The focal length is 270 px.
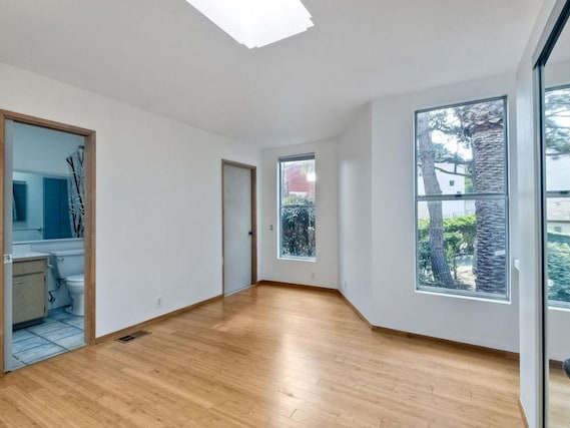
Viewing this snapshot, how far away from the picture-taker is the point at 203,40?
2.00 meters

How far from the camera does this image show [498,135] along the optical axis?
2.59 meters

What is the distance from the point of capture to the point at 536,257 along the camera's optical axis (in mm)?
1454

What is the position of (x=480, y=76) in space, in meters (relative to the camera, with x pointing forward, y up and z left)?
(2.58, 1.30, -1.85)

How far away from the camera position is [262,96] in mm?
2994

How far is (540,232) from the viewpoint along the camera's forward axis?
1417 millimetres

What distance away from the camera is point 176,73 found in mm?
2484

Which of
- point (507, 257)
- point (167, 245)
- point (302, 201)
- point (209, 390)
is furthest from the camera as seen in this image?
point (302, 201)

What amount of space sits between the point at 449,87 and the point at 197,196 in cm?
339

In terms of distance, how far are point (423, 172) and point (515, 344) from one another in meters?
1.80

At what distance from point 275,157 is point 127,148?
8.79 ft

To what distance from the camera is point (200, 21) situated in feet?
5.90

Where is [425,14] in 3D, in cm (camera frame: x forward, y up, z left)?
(173, 126, -89)

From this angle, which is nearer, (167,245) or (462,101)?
(462,101)

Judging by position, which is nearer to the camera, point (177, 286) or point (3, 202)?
point (3, 202)

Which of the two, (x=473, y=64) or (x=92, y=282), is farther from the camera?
(x=92, y=282)

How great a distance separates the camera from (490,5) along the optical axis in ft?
5.46

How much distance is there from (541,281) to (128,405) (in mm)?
2674

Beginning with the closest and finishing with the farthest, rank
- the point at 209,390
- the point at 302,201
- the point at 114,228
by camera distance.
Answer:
the point at 209,390 < the point at 114,228 < the point at 302,201

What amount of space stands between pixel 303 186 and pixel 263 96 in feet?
7.58

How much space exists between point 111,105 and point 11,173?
116 centimetres

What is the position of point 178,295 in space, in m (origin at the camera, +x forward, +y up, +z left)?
(3.78, -1.11, 1.45)

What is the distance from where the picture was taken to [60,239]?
4138 millimetres
